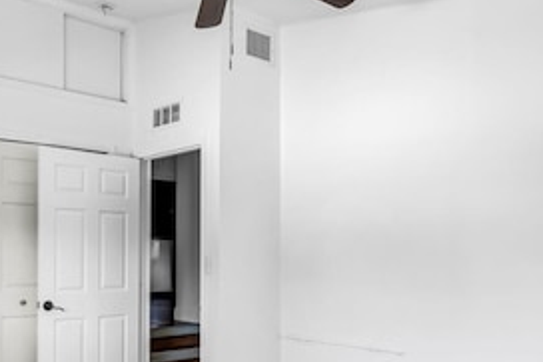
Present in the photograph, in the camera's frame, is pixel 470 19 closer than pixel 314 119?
Yes

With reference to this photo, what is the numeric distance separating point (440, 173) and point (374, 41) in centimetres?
106

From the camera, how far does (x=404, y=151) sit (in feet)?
13.7

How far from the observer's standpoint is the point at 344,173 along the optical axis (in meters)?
4.46

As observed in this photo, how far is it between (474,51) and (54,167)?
2972 mm

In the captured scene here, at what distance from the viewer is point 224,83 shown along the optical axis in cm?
451

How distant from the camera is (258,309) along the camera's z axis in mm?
4593

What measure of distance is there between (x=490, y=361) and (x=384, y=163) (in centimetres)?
143

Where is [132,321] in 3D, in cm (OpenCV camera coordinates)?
(-113, 114, 498)

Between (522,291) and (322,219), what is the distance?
1.49 metres

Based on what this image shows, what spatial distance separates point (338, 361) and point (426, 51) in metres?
2.19

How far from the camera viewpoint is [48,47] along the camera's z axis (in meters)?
4.73

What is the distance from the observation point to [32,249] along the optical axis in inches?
180

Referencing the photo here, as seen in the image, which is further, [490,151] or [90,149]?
[90,149]

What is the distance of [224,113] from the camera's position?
4.49 metres

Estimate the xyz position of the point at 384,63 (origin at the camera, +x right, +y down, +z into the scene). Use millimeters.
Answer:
(761, -786, 4341)

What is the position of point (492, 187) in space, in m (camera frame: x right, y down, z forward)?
(1.31, 0.05, 3.76)

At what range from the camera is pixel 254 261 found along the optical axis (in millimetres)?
4600

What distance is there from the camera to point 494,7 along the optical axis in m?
3.88

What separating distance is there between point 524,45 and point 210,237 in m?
2.34
